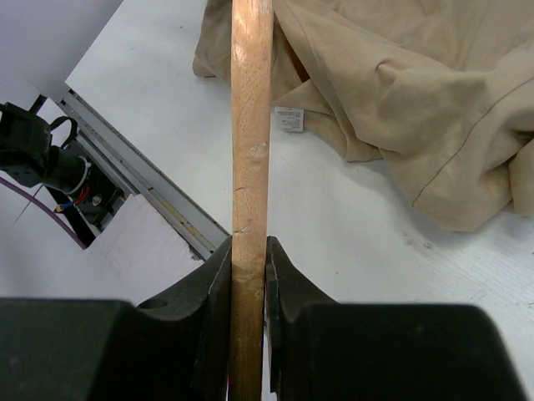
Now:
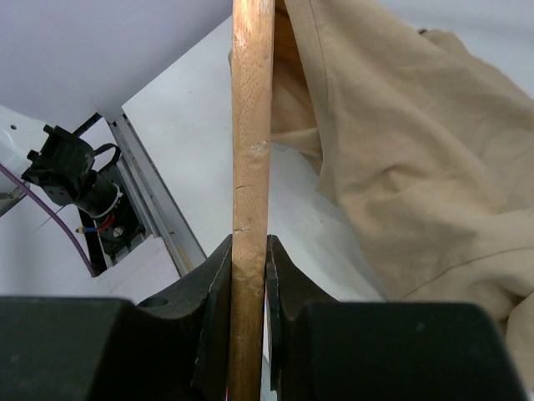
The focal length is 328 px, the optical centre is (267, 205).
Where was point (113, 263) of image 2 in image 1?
[100, 231]
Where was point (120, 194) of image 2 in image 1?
[88, 164]
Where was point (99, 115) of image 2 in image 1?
[44, 97]
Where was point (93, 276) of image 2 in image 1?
[83, 248]
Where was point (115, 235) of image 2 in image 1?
[94, 204]
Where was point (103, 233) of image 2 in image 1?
[82, 207]
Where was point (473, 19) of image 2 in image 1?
out of view
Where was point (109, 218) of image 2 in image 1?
[84, 190]
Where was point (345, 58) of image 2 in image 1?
out of view
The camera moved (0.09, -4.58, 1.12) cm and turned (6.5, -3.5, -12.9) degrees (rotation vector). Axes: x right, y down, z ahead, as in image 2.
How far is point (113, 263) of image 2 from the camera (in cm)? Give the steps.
Match in image 1: (100, 231)
Lens distortion: small
Corrected for the turn = (100, 231) rotated by (-6.5, 3.5, 12.9) degrees = (117, 232)
Parallax in y = 232 − 263 = -31 px
Pixels from centre = 232 − 205 = 27 px
Depth = (focal length × move down − pixels from centre × move ahead) ÷ parallax = (328 × (-4.58) − 27 × 1.12) ÷ (-31) = (-1502.24 − 30.24) ÷ (-31) = -1532.48 ÷ (-31) = 49.4 cm
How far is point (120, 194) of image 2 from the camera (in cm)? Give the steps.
Match in image 1: (88, 164)
Lens distortion: small
Corrected for the turn = (88, 164) rotated by (-6.5, 3.5, 12.9) degrees = (124, 167)
Parallax in y = 167 − 194 = -27 px
Pixels from centre = 167 − 205 = -38 px
Depth = (focal length × move down − pixels from centre × move ahead) ÷ parallax = (328 × (-4.58) − (-38) × 1.12) ÷ (-27) = (-1502.24 − (-42.56)) ÷ (-27) = -1459.68 ÷ (-27) = 54.1 cm
